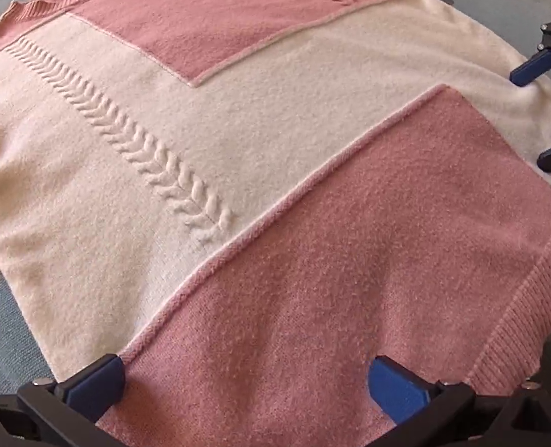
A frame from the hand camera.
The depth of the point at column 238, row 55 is twenty-four centimetres.
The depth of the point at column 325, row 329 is sixteen centimetres.
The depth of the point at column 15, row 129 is twenty centimetres.
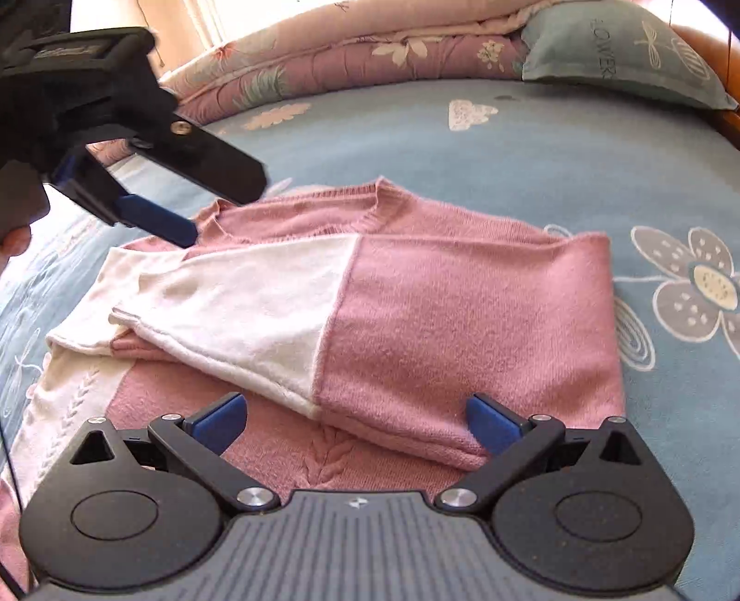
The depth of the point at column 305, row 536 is five centimetres.
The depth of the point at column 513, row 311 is seventeen centimetres.
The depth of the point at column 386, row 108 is forty-seven centimetres.
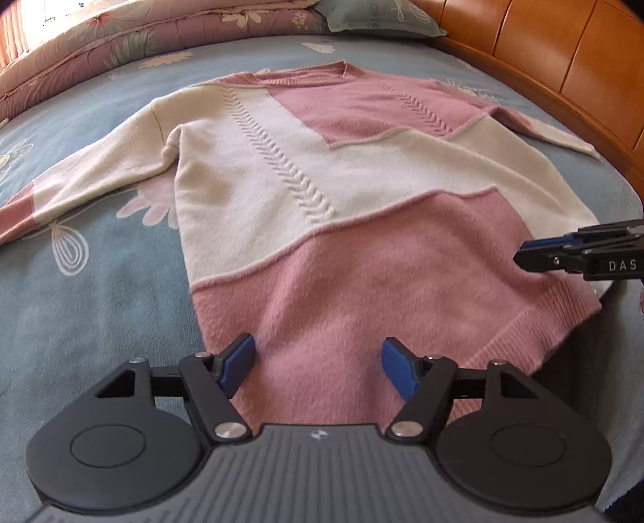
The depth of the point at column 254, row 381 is fourteen centimetres.
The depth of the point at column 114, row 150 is twenty-four centimetres.
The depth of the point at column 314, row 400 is fourteen centimetres.
